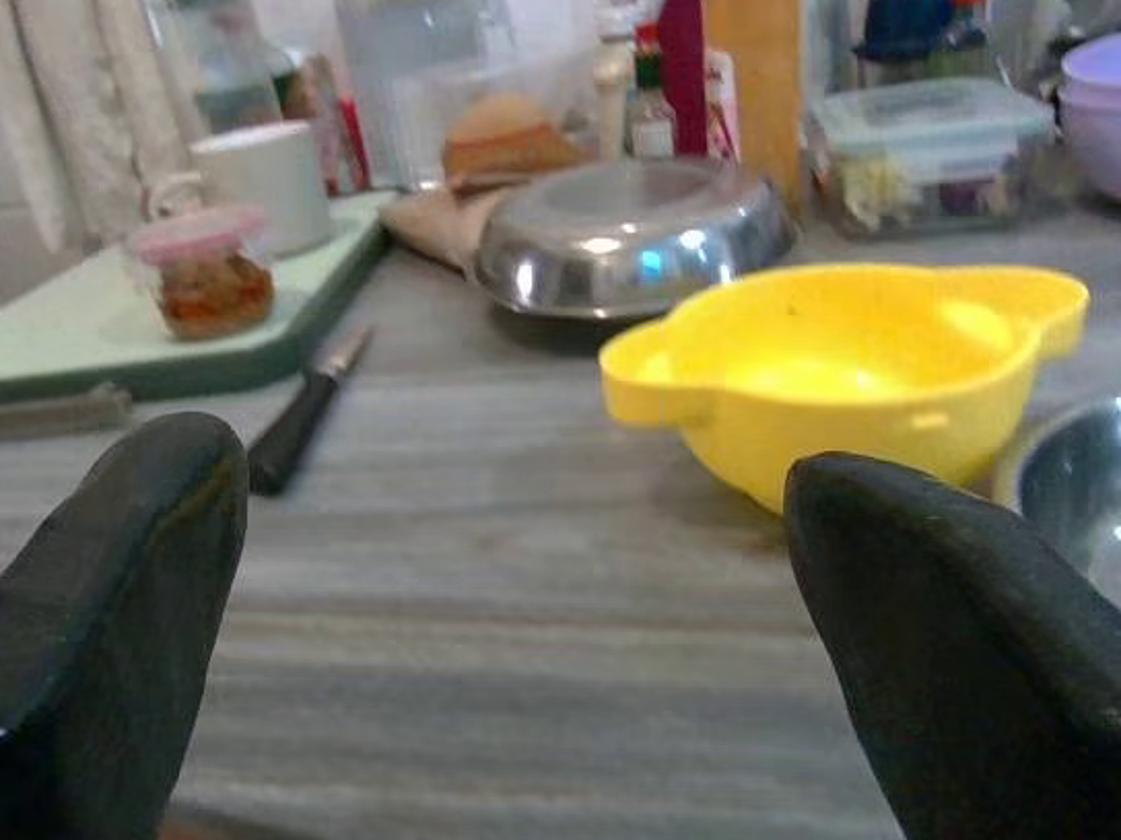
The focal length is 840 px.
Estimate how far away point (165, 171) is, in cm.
88.1
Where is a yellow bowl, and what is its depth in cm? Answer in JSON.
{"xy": [845, 367], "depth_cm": 28.9}
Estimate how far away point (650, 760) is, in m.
0.193
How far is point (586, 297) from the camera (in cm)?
38.6
